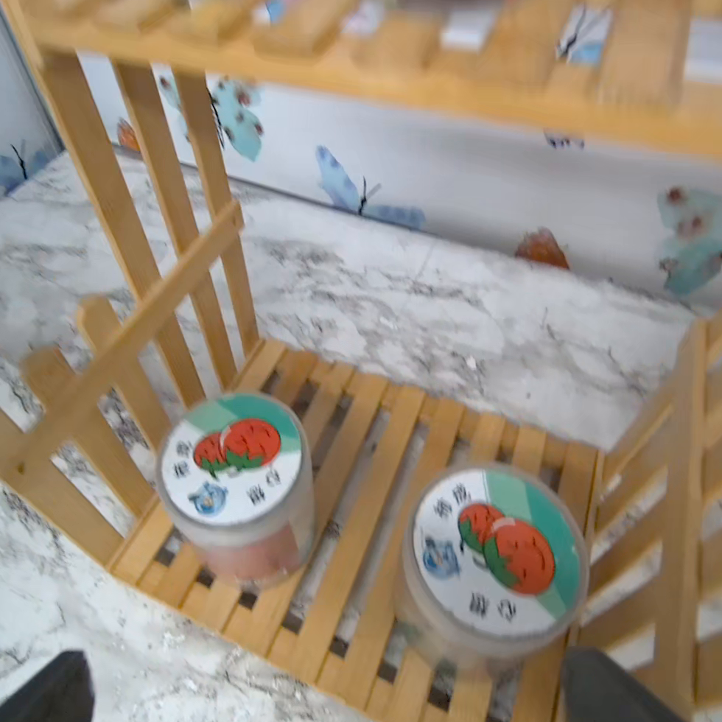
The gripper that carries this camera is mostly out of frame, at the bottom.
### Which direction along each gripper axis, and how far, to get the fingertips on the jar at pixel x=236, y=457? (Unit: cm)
left by 4.5 centimeters, down by 5.7 centimeters, forward by 16.4 centimeters

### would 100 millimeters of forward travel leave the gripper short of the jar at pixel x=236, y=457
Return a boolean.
true

